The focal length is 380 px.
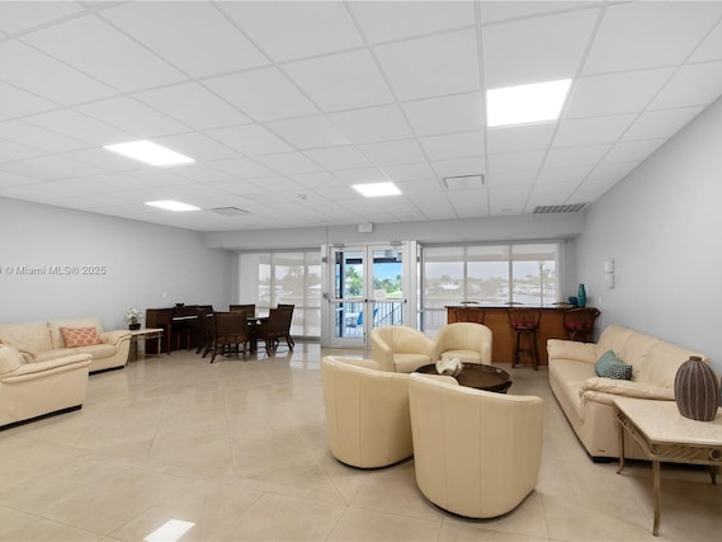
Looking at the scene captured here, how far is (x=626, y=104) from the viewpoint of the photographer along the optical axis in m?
3.01

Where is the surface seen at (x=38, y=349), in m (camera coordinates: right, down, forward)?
(-4.98, 1.21, 5.75)

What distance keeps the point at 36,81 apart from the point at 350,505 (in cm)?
358

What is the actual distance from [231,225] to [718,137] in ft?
26.2

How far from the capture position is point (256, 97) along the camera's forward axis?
2.83 metres

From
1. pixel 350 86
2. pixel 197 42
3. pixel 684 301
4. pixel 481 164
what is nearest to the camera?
pixel 197 42

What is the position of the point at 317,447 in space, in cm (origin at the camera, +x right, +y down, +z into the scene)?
(-39, 159, 345)

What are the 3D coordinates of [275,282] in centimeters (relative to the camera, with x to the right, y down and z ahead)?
(-236, 31, 1049)

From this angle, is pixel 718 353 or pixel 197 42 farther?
pixel 718 353

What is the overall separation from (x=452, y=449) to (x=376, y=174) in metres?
3.40

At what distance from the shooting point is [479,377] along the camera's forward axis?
408 centimetres

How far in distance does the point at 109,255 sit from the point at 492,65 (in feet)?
24.8

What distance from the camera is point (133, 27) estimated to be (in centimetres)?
204

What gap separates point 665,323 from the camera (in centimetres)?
387

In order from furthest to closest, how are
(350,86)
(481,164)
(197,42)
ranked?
(481,164) → (350,86) → (197,42)

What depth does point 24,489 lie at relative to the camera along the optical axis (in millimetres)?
2680

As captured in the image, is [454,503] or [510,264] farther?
[510,264]

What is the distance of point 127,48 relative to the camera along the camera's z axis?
222 cm

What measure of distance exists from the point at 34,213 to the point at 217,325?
11.4ft

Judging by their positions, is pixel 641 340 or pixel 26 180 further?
pixel 26 180

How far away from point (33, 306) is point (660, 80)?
27.2 feet

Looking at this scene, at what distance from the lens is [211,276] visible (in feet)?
32.9

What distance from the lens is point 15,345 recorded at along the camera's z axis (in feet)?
17.9
